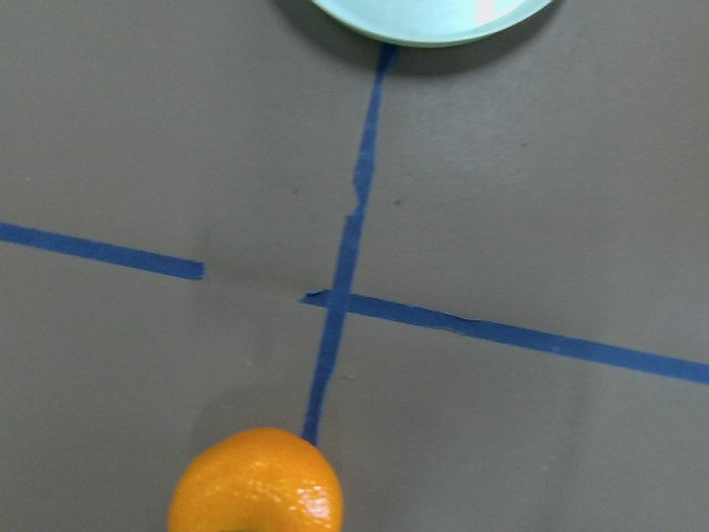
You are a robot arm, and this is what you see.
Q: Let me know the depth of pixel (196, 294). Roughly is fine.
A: Approximately 270 mm.
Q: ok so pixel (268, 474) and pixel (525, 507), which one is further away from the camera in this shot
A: Pixel (525, 507).
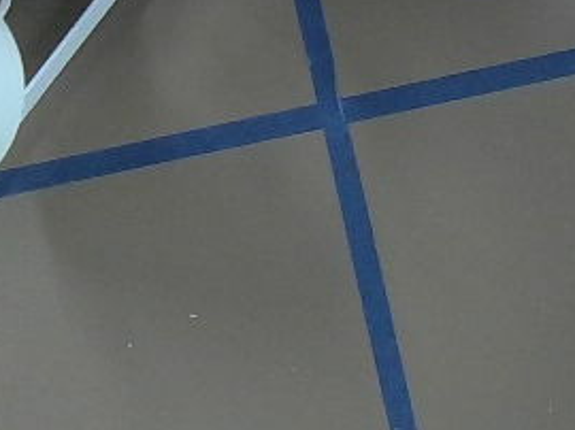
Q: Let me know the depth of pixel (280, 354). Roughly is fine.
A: Approximately 373 mm.
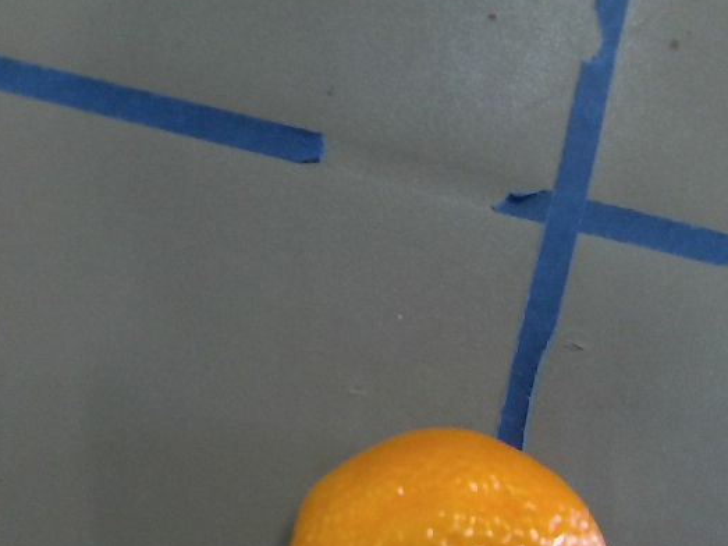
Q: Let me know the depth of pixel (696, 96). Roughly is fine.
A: Approximately 189 mm.
